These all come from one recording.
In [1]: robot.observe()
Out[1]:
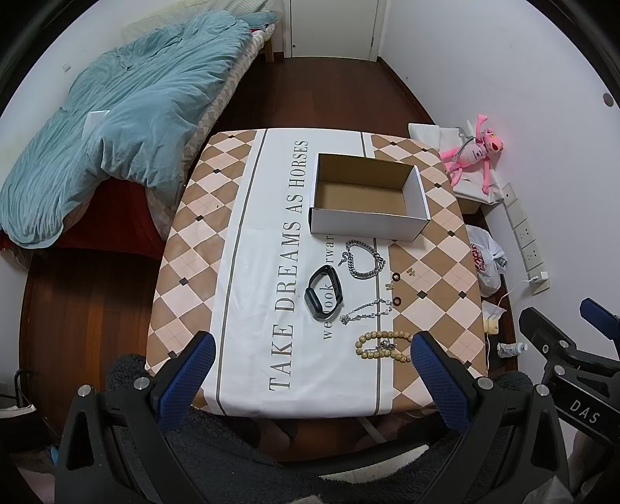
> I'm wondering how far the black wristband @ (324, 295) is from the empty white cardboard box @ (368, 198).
20.0 cm
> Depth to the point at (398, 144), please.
49.2 cm
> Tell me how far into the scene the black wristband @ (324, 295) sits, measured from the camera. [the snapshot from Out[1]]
34.8 cm
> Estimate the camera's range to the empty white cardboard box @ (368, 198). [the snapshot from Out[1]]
41.7 cm
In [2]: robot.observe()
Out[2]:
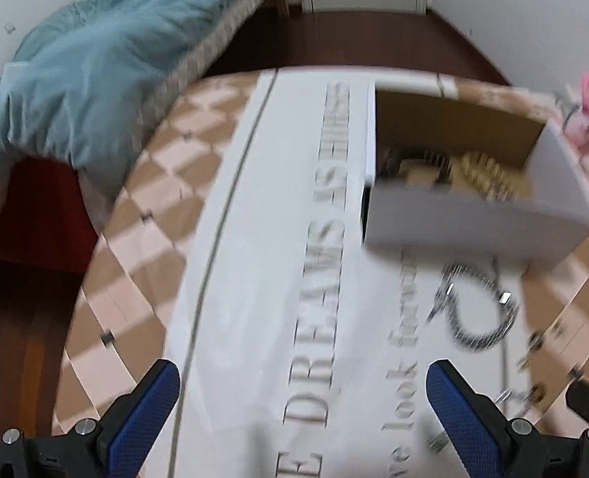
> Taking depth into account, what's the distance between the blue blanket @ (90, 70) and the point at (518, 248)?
50.0 cm
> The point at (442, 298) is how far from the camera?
19.7 cm
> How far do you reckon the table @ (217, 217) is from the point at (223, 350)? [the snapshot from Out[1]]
22.8 cm
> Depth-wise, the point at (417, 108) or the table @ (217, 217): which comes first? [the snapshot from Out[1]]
the table @ (217, 217)
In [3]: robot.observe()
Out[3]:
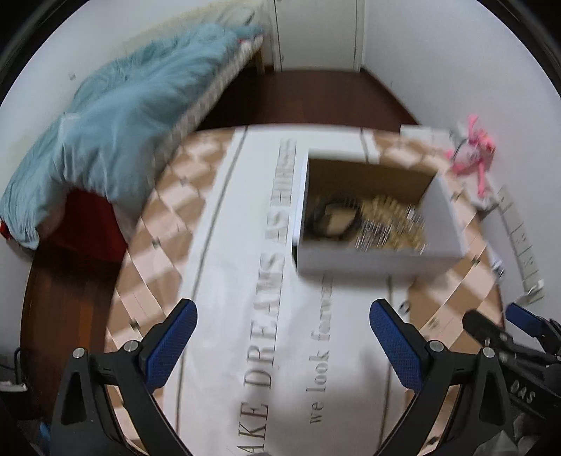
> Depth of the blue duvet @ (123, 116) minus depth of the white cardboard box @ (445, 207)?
7.5 cm
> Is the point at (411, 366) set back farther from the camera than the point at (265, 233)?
no
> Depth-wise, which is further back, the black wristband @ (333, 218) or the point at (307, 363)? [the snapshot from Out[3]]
the black wristband @ (333, 218)
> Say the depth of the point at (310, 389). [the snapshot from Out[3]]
17.6 cm
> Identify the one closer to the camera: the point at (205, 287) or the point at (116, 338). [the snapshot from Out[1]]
the point at (205, 287)
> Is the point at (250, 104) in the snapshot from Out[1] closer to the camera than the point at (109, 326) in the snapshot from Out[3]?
no
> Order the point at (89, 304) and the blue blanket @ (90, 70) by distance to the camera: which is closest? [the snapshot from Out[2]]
the point at (89, 304)
